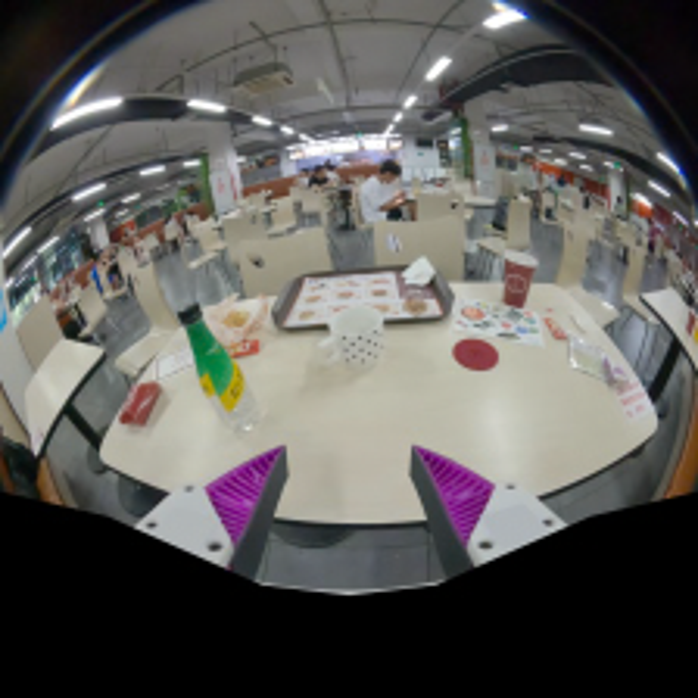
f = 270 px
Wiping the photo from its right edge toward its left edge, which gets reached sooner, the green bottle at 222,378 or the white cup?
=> the white cup
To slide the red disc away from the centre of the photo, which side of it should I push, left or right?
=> left
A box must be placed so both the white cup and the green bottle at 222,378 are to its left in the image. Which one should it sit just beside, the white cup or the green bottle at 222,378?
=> the white cup
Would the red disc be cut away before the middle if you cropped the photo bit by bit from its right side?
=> yes
